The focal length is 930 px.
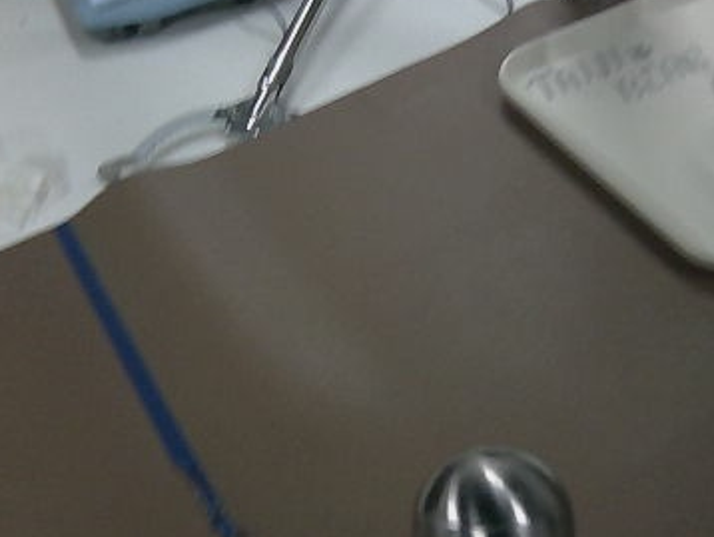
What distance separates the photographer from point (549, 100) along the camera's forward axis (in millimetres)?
546

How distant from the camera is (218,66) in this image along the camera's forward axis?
0.819 metres

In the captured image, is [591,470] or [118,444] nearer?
[591,470]

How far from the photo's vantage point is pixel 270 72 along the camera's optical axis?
2.518 ft

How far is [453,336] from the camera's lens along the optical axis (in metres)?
0.439

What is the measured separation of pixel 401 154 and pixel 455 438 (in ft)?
0.641

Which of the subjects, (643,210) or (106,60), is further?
(106,60)

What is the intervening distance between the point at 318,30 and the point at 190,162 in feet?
1.056

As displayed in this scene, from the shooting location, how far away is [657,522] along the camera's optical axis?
0.358 m

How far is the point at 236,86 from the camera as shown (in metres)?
0.794

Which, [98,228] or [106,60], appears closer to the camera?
[98,228]

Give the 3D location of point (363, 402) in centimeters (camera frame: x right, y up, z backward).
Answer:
(0.3, -6.1, -42.4)

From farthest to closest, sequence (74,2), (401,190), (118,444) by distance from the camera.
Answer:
1. (74,2)
2. (401,190)
3. (118,444)

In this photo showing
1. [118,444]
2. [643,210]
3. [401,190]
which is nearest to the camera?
[118,444]

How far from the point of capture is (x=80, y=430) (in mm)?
443

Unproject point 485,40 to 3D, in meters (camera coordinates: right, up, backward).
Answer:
(0.084, 0.148, -0.600)

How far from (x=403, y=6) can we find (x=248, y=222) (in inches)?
15.82

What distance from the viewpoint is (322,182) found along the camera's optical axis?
533 mm

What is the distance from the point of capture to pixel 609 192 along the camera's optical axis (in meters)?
0.486

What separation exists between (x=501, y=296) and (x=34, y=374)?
234mm

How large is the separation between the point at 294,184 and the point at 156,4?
16.19 inches

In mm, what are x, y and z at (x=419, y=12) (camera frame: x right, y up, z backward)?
(57, 230, -835)

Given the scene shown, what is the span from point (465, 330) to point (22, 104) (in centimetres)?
54.3
